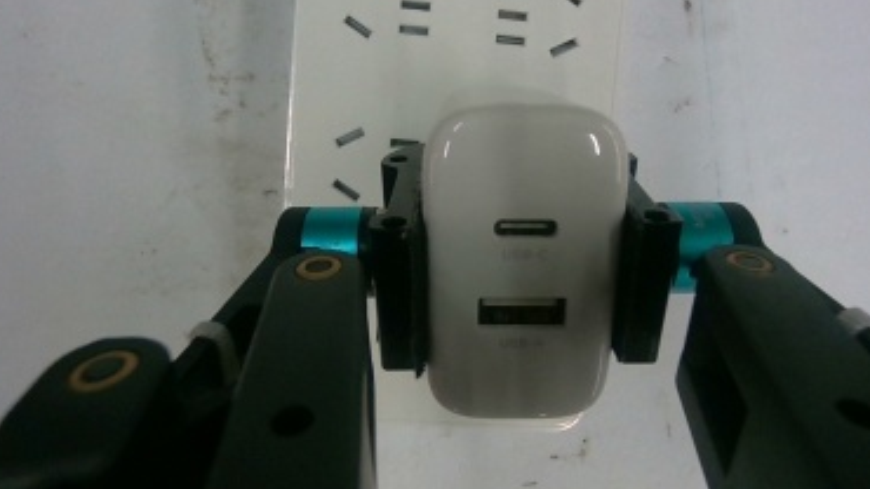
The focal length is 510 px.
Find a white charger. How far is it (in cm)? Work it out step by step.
Position in the image: (527, 161)
Edge pixels: (526, 104), (526, 417)
Apparent span = 417 - 104 = 313 px
True span ≈ 5.8 cm
Depth = focal length × true span / apparent span = 510 × 5.8 / 313 = 9.5 cm
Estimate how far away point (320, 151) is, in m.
0.133
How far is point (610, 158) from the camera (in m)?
0.087
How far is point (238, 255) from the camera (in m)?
0.162
